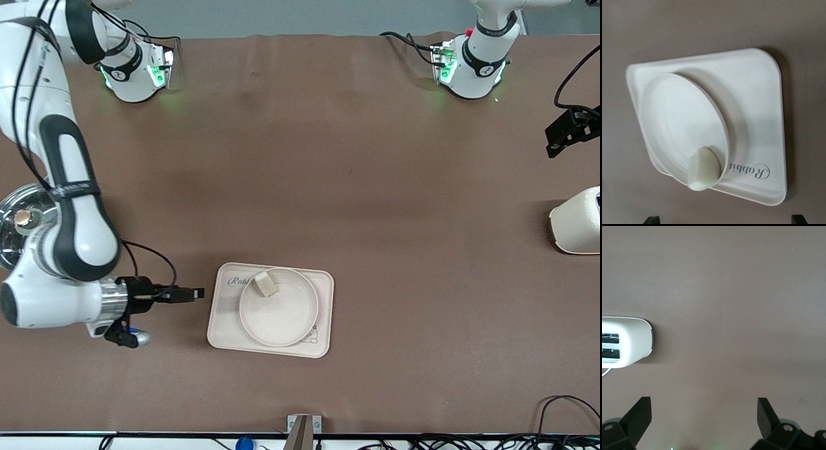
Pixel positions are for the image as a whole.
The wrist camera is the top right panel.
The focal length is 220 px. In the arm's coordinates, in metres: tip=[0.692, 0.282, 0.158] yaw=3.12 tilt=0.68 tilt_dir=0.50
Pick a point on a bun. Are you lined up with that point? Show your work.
Bun: at (704, 169)
Going straight down, the gripper lands at: (801, 141)
Offset right in the picture ≈ -0.134 m
Offset up in the picture ≈ -0.066 m
Picture right, in the arm's axes = (cos(yaw), sin(yaw)) = (cos(3.12), sin(3.12)) = (-1.000, 0.022)
Picture up, in the arm's axes = (-sin(yaw), cos(yaw)) = (-0.022, -1.000)
Move = offset right × picture right + offset up × picture up = -0.134 × (-1.000, 0.022) + (-0.066) × (-0.022, -1.000) = (0.135, 0.063) m
New position = tip + move = (0.692, 0.282) + (0.135, 0.063) = (0.827, 0.345) m
Distance to move = √(0.135² + 0.063²) = 0.149 m
Lined up (within 0.02 m)? 0.149 ≥ 0.02, so no
